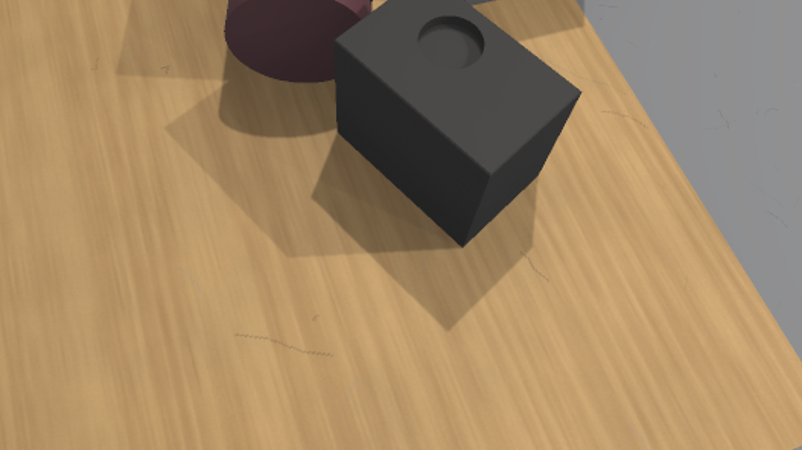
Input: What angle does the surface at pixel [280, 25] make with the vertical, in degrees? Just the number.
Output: 0
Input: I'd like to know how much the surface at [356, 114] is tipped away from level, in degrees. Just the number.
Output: 90
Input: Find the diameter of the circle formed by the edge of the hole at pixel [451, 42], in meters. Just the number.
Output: 0.022
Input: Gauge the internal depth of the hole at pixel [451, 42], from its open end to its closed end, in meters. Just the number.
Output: 0.004
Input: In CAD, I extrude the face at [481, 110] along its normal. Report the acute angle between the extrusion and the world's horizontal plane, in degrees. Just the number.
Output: 90
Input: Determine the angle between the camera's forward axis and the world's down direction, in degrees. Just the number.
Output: 23
